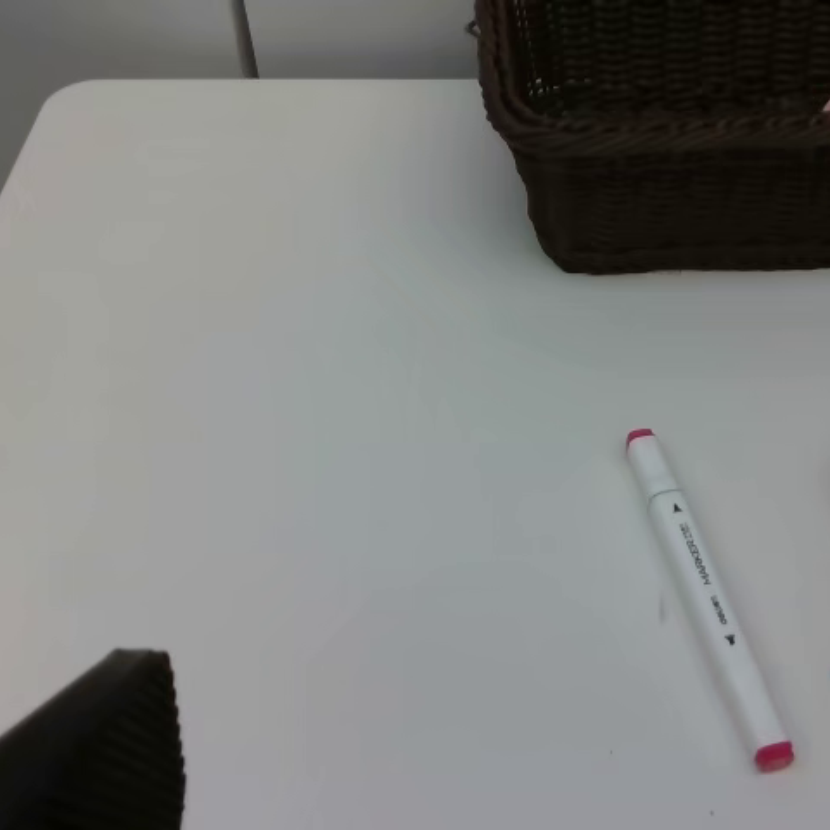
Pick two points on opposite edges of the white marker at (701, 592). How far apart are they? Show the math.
Actual size: about 15.3 cm
Edges: (633, 433), (778, 770)
Size in pixels = sqrt((778 - 633)^2 + (770 - 433)^2) = 367 px
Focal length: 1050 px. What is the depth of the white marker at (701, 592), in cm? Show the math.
Depth = focal length * actual size / size in pixels = 1050 * 15.3 / 367 = 43.8 cm
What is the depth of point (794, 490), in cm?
45.6
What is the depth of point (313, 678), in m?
0.397
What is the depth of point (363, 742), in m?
0.381
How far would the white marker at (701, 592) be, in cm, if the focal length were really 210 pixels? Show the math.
Depth = focal length * actual size / size in pixels = 210 * 15.3 / 367 = 8.8 cm
